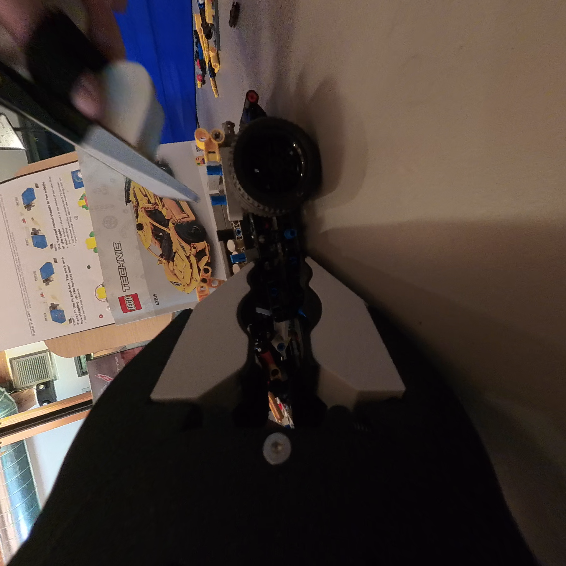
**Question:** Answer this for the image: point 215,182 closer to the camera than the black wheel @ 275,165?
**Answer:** no

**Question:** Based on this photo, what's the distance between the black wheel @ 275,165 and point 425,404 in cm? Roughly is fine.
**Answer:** ~11 cm

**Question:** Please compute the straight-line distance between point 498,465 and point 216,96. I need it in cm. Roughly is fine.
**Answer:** ~36 cm

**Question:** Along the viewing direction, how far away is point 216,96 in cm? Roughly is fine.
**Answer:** ~27 cm

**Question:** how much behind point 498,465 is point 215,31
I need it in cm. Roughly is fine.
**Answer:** ~15 cm

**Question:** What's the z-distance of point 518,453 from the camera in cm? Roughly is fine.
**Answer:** ~6 cm

